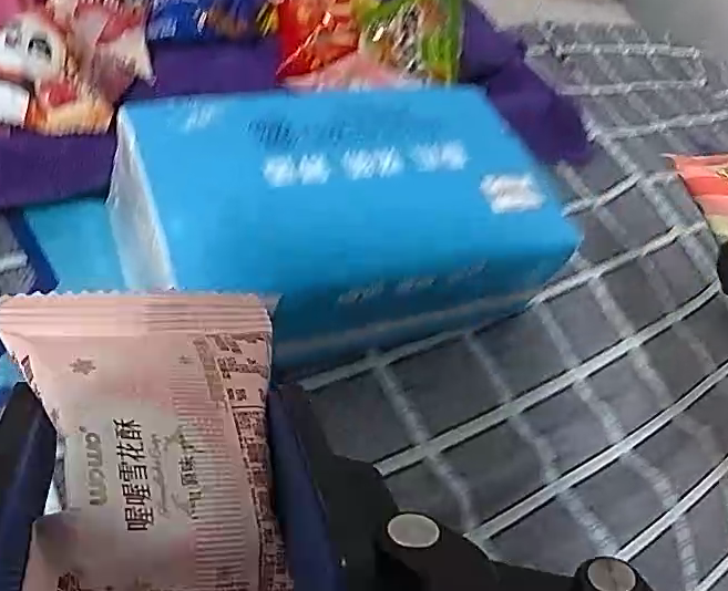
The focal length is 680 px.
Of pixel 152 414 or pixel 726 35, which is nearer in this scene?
pixel 152 414

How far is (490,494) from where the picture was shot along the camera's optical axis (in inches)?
9.29

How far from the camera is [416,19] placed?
32.3 cm

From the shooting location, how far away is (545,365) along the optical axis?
27.9 centimetres

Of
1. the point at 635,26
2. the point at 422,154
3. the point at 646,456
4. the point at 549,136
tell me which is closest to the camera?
the point at 422,154

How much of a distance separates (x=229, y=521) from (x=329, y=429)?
133 mm

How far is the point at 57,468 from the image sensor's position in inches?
3.89

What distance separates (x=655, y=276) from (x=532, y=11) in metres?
0.245

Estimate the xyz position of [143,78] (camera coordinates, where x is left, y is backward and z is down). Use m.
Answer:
(0.101, -0.296, -0.102)

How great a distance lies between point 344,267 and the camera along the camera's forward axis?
0.201 metres

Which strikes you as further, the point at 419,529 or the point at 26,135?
the point at 26,135

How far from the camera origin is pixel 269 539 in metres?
0.101

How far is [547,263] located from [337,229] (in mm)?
89

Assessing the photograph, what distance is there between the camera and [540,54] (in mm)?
428

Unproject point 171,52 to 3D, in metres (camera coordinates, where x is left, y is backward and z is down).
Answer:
(0.093, -0.316, -0.122)

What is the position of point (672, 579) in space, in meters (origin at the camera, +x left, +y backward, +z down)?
(-0.130, -0.237, 0.111)

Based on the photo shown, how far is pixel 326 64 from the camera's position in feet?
1.076

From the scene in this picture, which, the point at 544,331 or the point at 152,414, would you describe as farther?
the point at 544,331

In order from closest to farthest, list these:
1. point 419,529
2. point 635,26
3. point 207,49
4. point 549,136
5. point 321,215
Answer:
point 419,529, point 321,215, point 207,49, point 549,136, point 635,26

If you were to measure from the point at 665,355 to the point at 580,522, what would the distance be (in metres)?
0.108

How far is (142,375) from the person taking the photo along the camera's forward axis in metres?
0.109

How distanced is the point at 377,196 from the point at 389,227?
0.039ft

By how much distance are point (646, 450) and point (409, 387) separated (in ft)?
0.368
